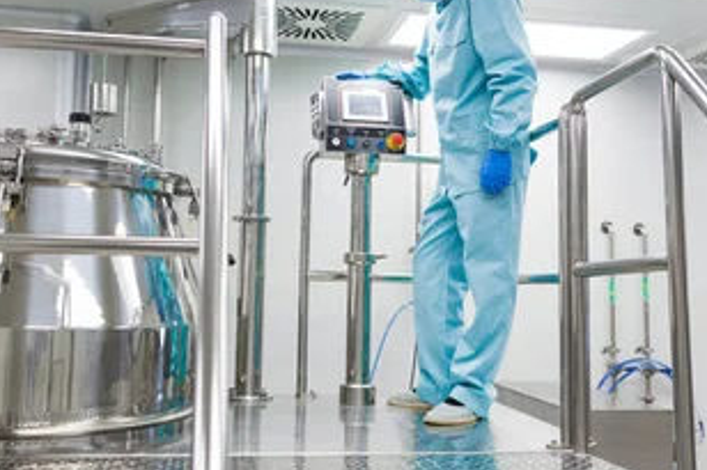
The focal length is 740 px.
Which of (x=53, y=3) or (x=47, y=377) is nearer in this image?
(x=47, y=377)

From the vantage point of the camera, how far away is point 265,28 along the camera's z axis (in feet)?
8.57

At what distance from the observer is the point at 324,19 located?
324 cm

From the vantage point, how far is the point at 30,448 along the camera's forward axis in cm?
154

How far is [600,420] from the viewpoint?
6.86ft

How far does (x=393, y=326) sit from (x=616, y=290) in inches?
43.7

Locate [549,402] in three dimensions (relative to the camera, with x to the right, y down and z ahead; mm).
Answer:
(570, 488, 2177)

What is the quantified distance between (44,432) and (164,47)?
90 cm

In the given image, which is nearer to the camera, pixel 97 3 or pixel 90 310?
pixel 90 310

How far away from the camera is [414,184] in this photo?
11.6 feet

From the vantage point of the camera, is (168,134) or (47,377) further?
(168,134)

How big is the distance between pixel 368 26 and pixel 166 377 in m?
2.06

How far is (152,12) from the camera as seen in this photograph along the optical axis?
2.96 m

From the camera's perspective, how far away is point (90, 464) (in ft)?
4.74

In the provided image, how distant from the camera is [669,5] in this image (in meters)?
3.06

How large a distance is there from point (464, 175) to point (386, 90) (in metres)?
0.53

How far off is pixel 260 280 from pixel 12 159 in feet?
3.75

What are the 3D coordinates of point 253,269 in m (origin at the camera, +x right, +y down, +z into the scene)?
(-0.36, 0.12, 2.66)

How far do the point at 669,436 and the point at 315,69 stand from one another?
223 centimetres

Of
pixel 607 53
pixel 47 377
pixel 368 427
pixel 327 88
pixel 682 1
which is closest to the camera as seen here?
pixel 47 377

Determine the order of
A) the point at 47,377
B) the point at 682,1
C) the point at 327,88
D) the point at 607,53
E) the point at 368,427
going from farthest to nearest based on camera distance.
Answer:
the point at 607,53
the point at 682,1
the point at 327,88
the point at 368,427
the point at 47,377

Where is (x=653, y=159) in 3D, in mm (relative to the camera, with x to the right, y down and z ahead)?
(1501, -382, 3738)

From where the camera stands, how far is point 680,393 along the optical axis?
4.55 ft
